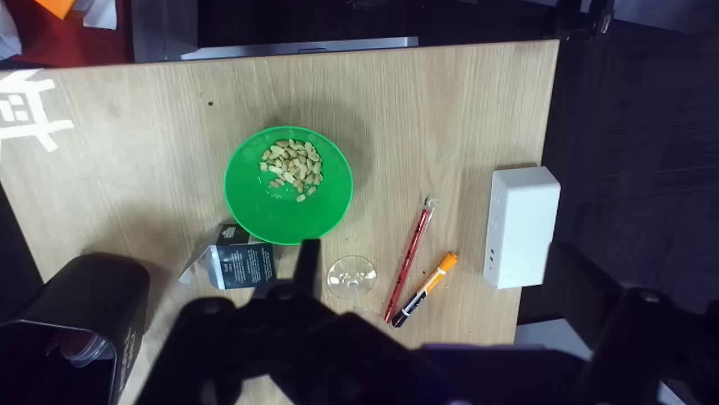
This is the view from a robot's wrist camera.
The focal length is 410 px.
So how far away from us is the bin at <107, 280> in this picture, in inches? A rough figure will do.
I'd say 20 in.

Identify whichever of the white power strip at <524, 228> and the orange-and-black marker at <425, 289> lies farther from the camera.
Farther: the orange-and-black marker

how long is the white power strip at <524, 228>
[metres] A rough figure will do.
Around 0.18 m long.

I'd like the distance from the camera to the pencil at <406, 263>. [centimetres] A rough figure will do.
Its depth is about 66 cm.

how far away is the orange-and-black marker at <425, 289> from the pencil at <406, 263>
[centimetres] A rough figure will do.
Roughly 6 cm in a straight line.

